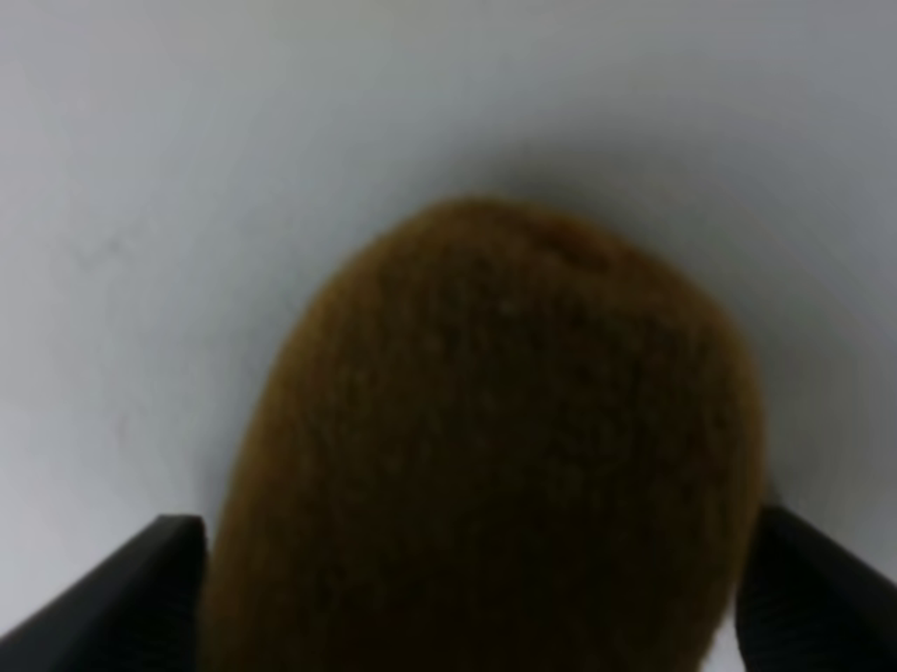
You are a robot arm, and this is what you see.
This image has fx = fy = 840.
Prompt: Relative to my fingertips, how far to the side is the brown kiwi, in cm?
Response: right by 0.1 cm

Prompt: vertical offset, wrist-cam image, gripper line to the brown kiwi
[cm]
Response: up by 2.6 cm

